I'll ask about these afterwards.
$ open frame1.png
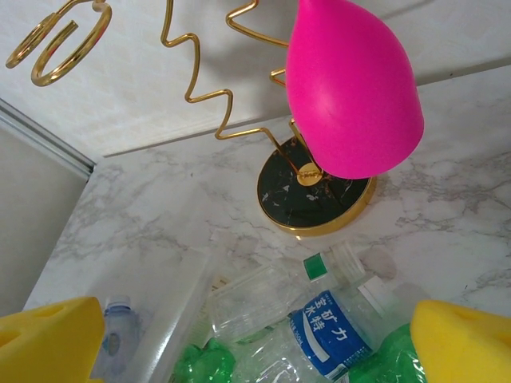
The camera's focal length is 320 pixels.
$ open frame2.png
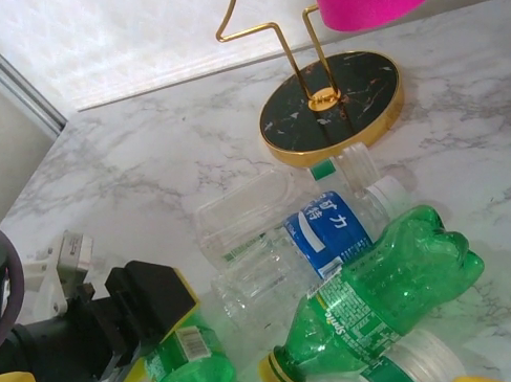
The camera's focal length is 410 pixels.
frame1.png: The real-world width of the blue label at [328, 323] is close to 1.7 inches.
